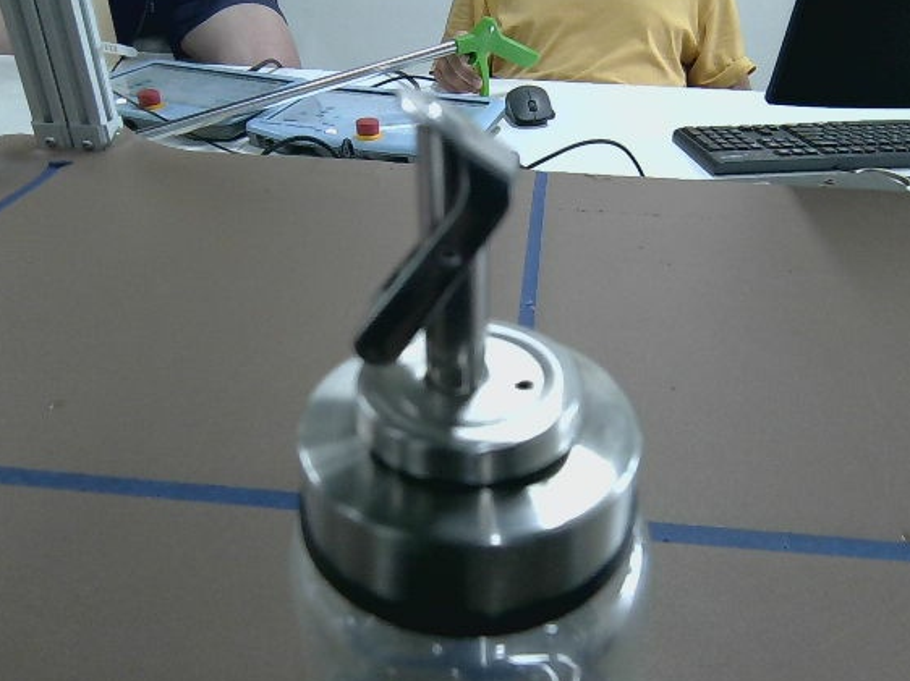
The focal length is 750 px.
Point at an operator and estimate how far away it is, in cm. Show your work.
Location: (595, 8)
Endpoints: (447, 21), (739, 21)
Size in pixels = 739 - 447 = 292 px
Physical size ≈ 54.3 cm
Depth = focal length × physical size / size in pixels = 750 × 54.3 / 292 = 139.5 cm
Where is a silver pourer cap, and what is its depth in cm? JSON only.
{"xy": [467, 422], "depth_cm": 10.1}
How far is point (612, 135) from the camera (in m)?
1.036
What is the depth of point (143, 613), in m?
0.270
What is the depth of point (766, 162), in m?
0.920
